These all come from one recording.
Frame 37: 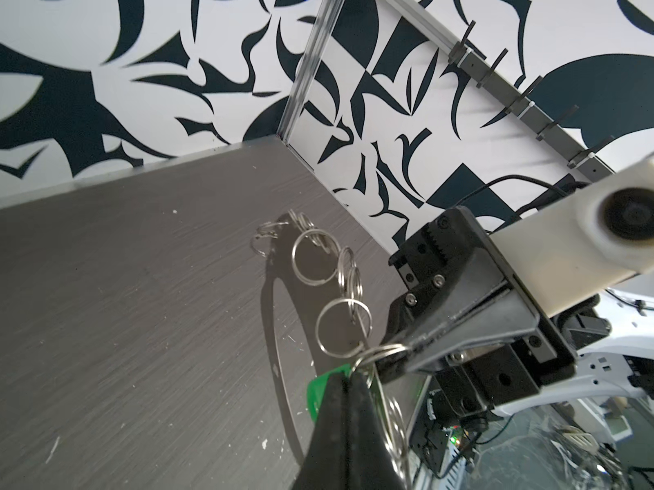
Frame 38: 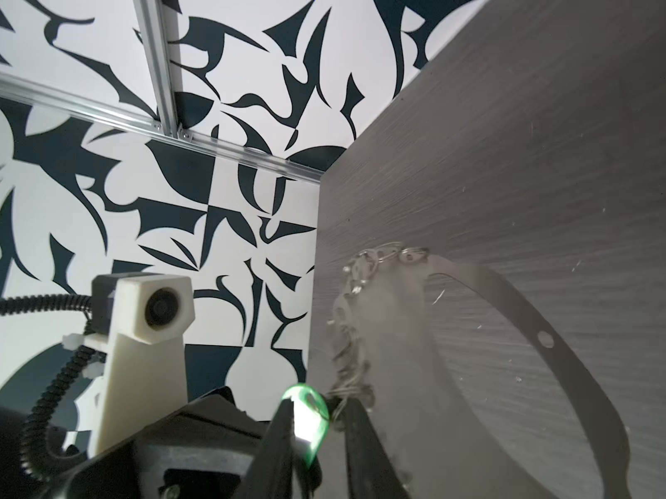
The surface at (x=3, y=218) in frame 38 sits 545 millimeters from the camera.
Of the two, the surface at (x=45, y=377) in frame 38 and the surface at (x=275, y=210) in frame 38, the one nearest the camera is the surface at (x=45, y=377) in frame 38.
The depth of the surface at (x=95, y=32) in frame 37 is 405 millimeters.
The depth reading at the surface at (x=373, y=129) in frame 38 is 567 millimeters.
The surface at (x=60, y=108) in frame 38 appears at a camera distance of 606 millimeters.
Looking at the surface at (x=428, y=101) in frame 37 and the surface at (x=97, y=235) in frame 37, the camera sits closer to the surface at (x=97, y=235) in frame 37.
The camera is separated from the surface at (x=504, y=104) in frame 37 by 516 millimeters.
